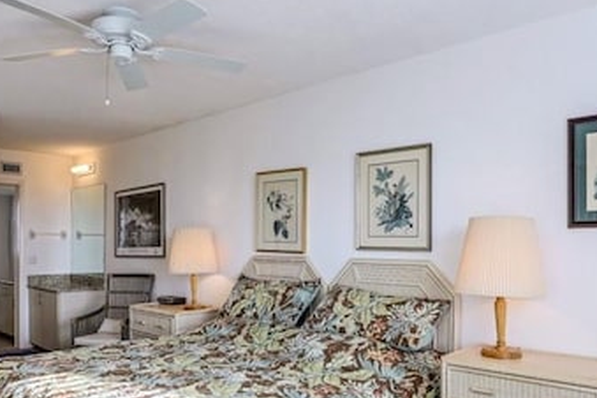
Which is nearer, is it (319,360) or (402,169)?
(319,360)

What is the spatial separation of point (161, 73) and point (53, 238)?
371 centimetres

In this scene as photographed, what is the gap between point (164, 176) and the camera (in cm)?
541

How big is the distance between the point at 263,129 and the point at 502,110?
1953 millimetres

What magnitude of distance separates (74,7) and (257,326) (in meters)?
2.14

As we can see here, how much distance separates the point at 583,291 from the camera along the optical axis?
107 inches

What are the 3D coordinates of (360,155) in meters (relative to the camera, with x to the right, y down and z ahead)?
(0.41, -0.28, 3.70)

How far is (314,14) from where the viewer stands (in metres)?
2.85

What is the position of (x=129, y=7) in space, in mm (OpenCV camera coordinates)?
(-814, -903, 2676)

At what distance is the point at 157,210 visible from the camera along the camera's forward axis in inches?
214

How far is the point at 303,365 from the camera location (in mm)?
2775

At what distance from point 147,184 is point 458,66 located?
3.51 m

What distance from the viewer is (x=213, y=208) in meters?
4.82

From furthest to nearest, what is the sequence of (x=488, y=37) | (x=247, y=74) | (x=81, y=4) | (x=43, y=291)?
1. (x=43, y=291)
2. (x=247, y=74)
3. (x=488, y=37)
4. (x=81, y=4)

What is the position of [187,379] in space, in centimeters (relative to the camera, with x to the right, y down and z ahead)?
(-54, 88, 252)

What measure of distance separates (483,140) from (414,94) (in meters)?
0.56

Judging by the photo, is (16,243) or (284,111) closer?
(284,111)

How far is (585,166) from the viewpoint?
275cm

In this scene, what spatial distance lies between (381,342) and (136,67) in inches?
77.3

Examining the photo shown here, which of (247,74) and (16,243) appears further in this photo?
(16,243)

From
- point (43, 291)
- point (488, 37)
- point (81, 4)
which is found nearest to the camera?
point (81, 4)

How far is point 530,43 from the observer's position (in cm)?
301

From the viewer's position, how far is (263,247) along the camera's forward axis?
14.2 feet
